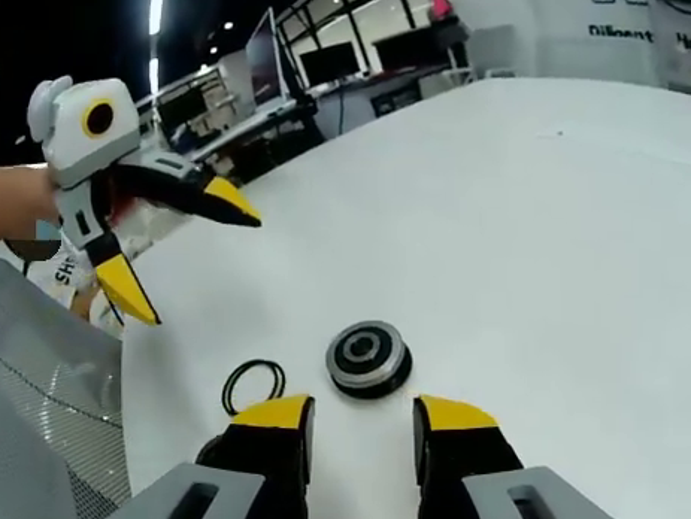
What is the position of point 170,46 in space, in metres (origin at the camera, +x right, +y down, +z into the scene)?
(-2.381, -2.745, 2.991)

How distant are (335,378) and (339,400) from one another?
0.056ft

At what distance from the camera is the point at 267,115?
0.613m

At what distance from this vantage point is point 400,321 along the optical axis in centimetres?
19.3

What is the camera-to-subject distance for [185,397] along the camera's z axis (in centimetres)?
19.3

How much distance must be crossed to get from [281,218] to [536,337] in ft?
1.047

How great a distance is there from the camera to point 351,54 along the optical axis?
228.1 centimetres

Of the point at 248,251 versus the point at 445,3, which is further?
the point at 445,3

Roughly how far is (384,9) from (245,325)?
380.0cm

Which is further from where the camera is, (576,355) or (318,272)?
(318,272)

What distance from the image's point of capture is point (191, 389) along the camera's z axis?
7.78 inches

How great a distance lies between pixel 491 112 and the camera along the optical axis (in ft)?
1.634

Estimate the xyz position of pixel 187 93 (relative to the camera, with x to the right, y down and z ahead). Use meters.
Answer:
(-1.683, -1.693, 2.654)

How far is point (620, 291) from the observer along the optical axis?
0.138m

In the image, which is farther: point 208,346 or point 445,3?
point 445,3

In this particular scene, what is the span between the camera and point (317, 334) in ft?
0.680

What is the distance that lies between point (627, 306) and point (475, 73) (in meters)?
2.359
